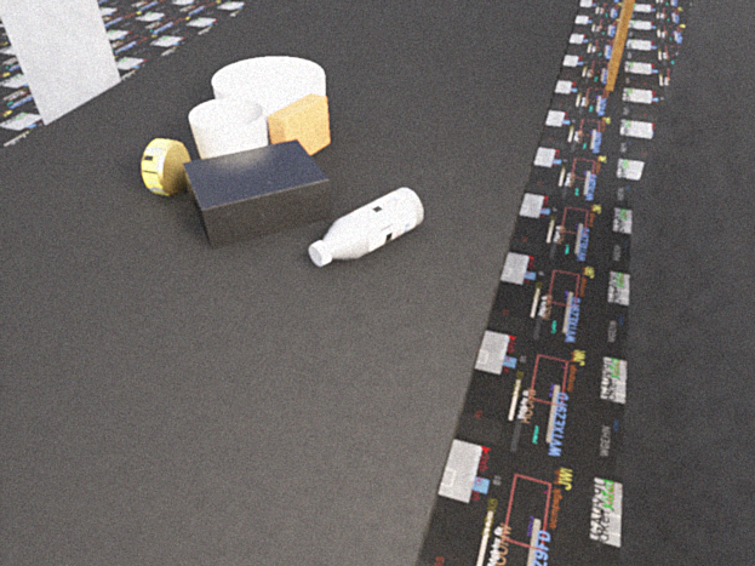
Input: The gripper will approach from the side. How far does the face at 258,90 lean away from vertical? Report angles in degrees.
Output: 9
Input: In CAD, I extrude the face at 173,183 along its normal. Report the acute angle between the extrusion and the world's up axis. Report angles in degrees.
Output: 90
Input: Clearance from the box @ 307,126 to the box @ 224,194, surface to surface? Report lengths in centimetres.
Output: 3
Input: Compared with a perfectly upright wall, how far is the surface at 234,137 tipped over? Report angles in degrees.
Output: 3
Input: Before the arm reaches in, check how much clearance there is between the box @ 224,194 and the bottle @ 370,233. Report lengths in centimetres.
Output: 6
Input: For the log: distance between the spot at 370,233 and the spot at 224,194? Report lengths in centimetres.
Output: 21
